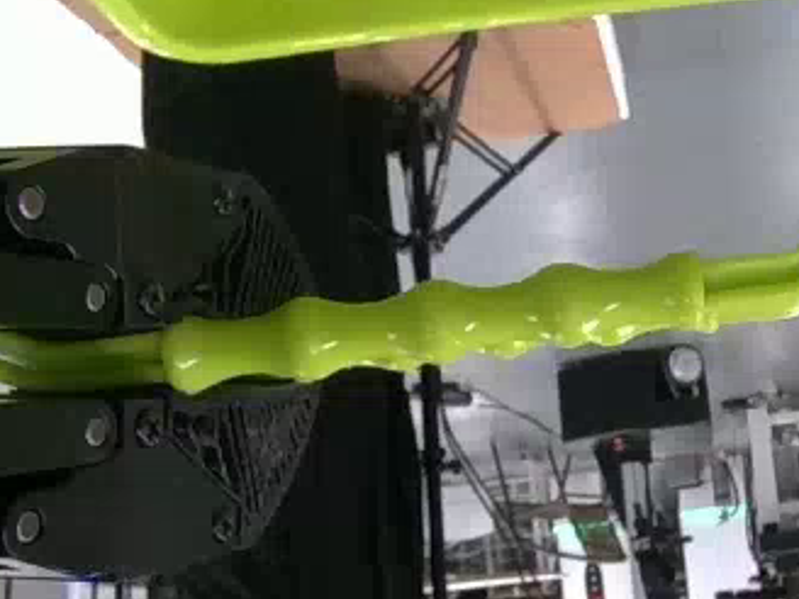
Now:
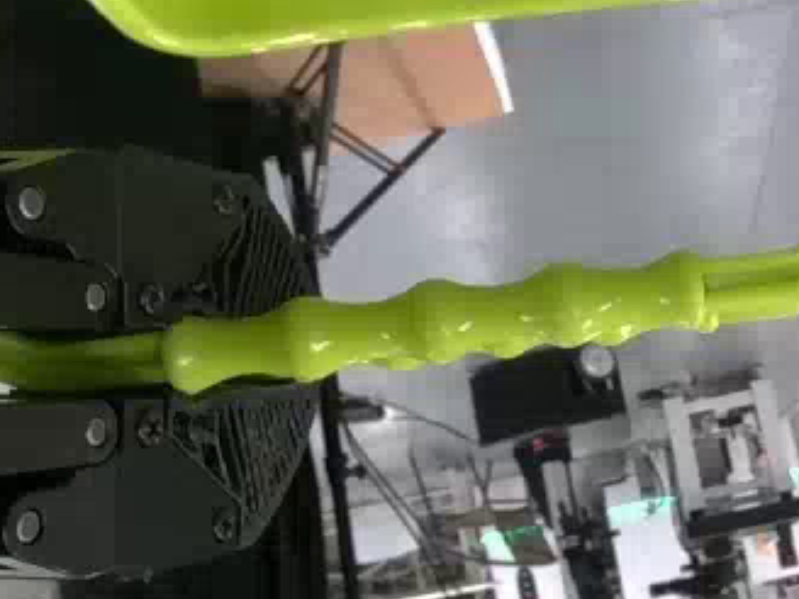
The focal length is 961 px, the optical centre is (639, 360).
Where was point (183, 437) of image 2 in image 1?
on the gripper
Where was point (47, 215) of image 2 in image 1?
on the gripper
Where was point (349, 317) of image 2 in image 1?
moved
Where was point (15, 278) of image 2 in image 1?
on the gripper
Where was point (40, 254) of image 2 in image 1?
on the gripper
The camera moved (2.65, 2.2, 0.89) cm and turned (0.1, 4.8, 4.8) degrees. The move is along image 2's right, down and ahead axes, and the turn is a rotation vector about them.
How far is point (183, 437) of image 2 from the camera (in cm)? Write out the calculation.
Match in image 1: it moves with the camera, so can't triangulate
Depth by eye ≈ 16.4 cm
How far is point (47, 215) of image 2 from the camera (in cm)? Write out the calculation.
Match in image 1: it moves with the camera, so can't triangulate
Depth by eye ≈ 14.2 cm
